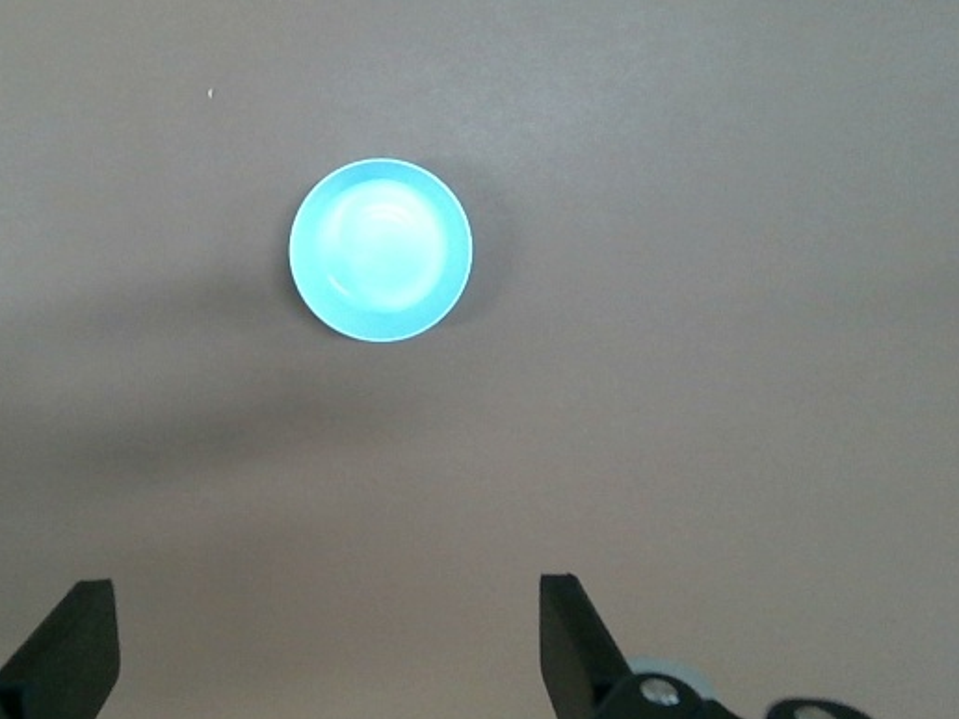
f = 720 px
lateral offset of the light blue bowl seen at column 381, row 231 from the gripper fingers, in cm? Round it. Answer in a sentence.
Lining my fingers up with the light blue bowl seen at column 381, row 231 takes a sideways move of 2 cm to the right.
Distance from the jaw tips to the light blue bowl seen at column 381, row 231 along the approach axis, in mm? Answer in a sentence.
The light blue bowl seen at column 381, row 231 lies ahead of the gripper tips, along the gripper axis, by 358 mm.
